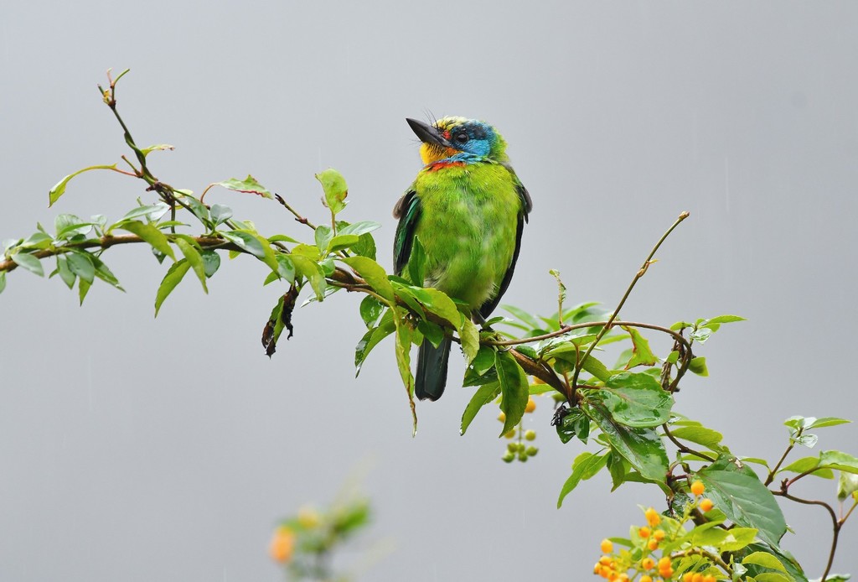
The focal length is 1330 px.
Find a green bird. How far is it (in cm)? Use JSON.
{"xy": [460, 225], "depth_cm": 97.5}
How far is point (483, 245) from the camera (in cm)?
97.8
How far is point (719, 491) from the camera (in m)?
0.69
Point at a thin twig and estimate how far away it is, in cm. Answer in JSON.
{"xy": [624, 297], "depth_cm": 70.1}
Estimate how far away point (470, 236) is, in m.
0.97
